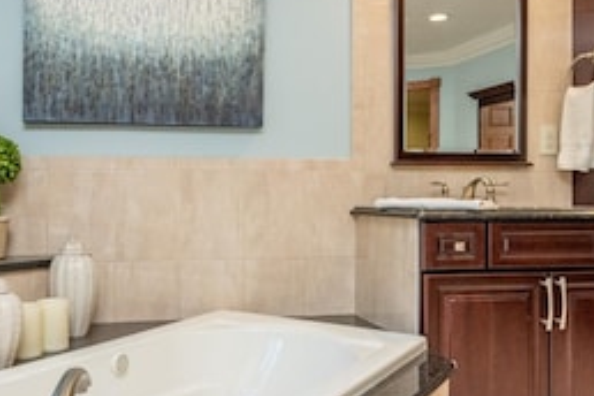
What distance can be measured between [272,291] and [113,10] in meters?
1.23

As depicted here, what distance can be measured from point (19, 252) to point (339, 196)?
1235 millimetres

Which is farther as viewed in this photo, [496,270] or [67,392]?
[496,270]

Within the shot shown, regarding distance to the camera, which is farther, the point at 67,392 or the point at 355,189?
the point at 355,189

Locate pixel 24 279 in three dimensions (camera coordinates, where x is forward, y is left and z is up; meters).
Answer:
(2.19, 0.89, -0.27)

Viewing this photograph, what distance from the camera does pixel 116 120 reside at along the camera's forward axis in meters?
2.51

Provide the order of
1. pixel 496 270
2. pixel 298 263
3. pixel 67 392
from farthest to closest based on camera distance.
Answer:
pixel 298 263
pixel 496 270
pixel 67 392

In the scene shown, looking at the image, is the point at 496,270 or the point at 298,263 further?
the point at 298,263

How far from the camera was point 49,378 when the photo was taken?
1.67 m

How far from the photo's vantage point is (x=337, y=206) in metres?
2.72

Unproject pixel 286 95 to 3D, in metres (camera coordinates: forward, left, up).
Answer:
(2.69, 0.04, 0.41)

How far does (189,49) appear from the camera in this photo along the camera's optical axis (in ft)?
8.41

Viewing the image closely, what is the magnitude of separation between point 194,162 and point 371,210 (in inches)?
27.9

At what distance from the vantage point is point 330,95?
2.73 metres

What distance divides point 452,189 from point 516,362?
827 millimetres

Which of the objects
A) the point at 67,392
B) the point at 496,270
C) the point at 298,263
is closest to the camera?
the point at 67,392

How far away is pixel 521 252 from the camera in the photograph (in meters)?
2.24

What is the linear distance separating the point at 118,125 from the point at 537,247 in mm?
1570

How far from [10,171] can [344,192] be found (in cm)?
125

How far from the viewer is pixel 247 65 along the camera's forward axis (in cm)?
261

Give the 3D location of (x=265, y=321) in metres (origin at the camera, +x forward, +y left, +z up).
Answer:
(2.32, 0.11, -0.43)

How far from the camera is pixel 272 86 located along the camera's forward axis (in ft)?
8.76

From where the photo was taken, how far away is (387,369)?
5.73 ft
